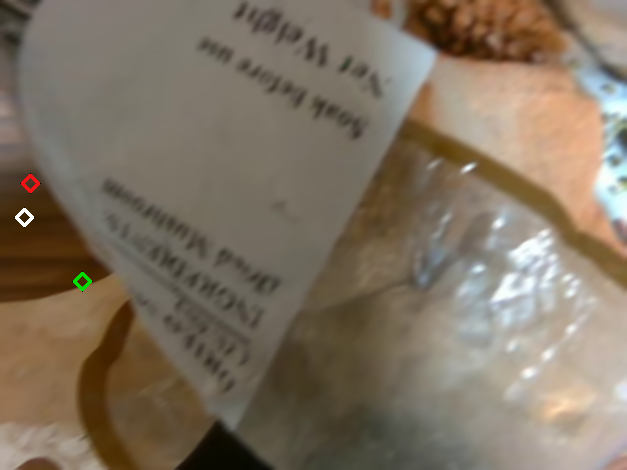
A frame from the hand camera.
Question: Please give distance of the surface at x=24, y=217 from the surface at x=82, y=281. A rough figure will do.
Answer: 1 inch

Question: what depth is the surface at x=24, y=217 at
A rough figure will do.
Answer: 6 inches

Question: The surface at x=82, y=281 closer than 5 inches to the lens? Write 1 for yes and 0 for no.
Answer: 0

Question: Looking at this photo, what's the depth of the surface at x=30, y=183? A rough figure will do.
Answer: 6 inches

